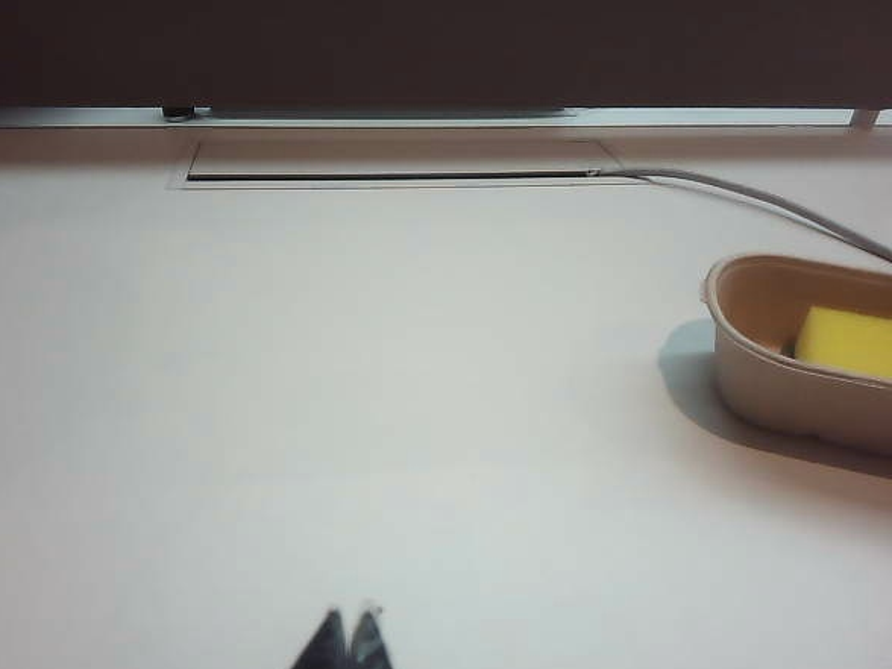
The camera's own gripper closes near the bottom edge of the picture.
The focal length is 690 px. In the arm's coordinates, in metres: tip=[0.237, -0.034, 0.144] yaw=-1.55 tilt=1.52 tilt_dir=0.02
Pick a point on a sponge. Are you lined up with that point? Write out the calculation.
Sponge: at (842, 340)
Where the gripper would land, going straight down: below the image
Error right in the image ≈ 0.212 m
Error up in the image ≈ 0.229 m
Image right, in the arm's axes = (cos(yaw), sin(yaw)) = (cos(-1.55), sin(-1.55)) = (0.021, -1.000)
Image up, in the arm's axes = (-sin(yaw), cos(yaw)) = (1.000, 0.021)
Move = error right × image right + error up × image up = 0.212 × (0.021, -1.000) + 0.229 × (1.000, 0.021) = (0.233, -0.207) m
Goal = tip + move = (0.237, -0.034) + (0.233, -0.207) = (0.470, -0.241) m
Length of the move = √(0.233² + (-0.207)²) = 0.312 m
Lined up (within 0.02 m)? 0.312 ≥ 0.02, so no
